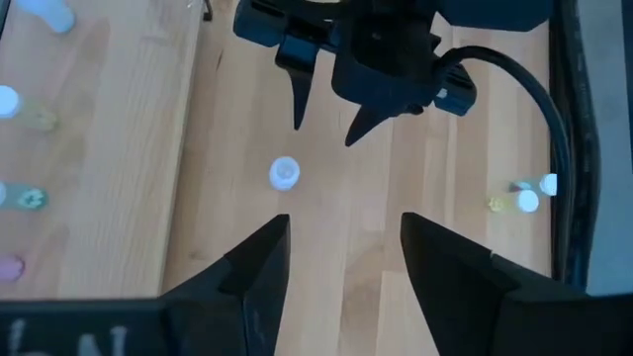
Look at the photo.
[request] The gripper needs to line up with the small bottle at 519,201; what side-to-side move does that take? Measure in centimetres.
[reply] right: 23.3 cm
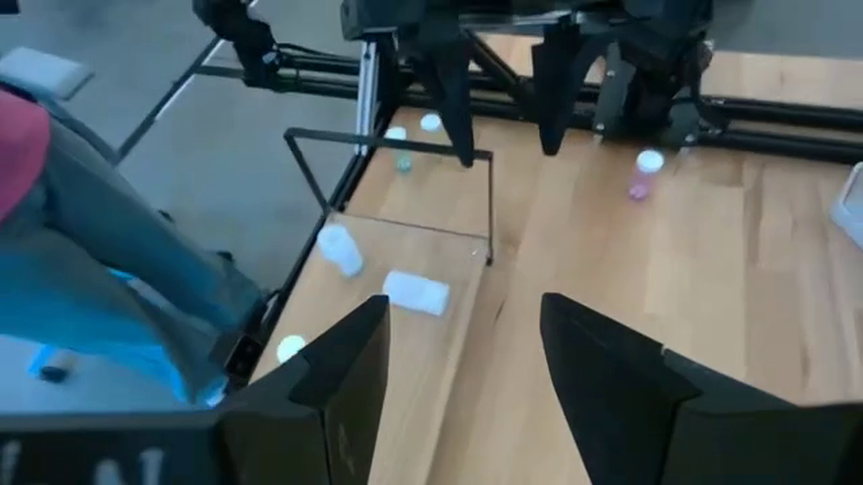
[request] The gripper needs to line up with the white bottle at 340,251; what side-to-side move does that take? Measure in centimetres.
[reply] left: 10.1 cm
